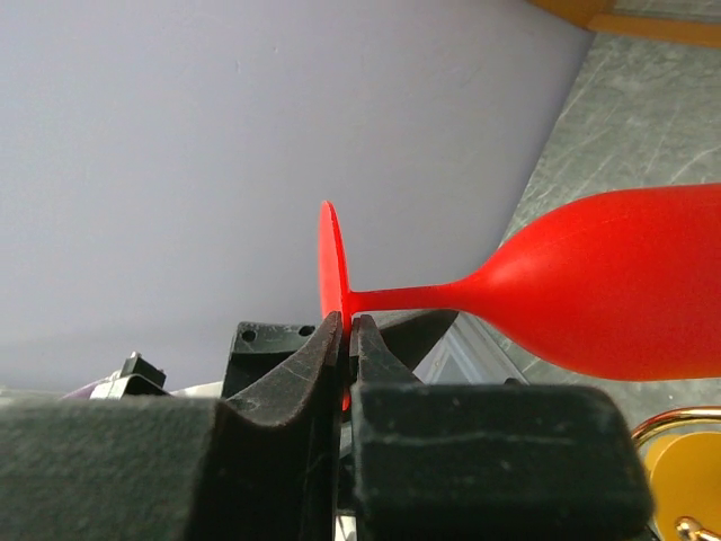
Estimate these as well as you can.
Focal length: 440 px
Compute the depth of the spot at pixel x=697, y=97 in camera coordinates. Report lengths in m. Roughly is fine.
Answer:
Maybe 0.47 meters.
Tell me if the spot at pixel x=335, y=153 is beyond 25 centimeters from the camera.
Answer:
Yes.
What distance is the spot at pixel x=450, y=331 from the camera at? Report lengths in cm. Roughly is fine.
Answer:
82 centimeters from the camera.
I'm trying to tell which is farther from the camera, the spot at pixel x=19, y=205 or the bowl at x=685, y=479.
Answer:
My answer is the spot at pixel x=19, y=205.
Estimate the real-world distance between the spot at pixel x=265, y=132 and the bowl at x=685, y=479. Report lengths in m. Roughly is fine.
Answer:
It comes to 0.56 meters.
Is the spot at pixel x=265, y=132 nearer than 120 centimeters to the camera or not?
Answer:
Yes.
